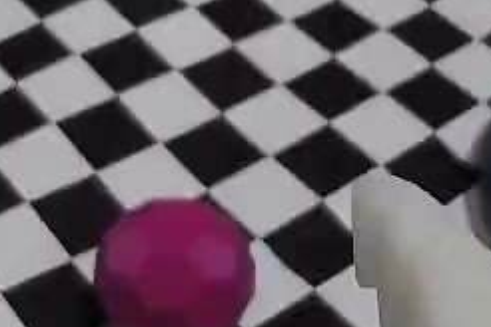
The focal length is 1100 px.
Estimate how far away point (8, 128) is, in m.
0.283
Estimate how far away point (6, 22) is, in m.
0.318
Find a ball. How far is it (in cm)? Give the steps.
Position in the image: (174, 274)
Edge pixels: (94, 279), (254, 279)
Apparent size = 254 - 94 = 160 px
Actual size ≈ 3.3 cm
Depth = focal length * actual size / apparent size = 1100 * 3.3 / 160 = 22.7 cm
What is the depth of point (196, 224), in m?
0.222
